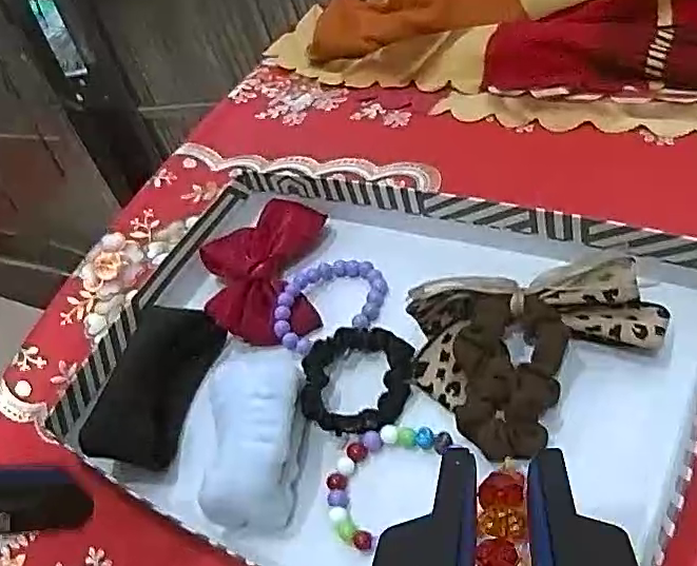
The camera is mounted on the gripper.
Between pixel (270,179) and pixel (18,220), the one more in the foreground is pixel (270,179).
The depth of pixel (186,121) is 123.0 cm.
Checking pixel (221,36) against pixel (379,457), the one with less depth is pixel (379,457).
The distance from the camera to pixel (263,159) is 53.8 cm.
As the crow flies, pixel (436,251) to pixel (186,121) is 96.7 cm.
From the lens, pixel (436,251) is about 39.1 cm away.
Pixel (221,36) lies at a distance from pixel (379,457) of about 90.2 cm.
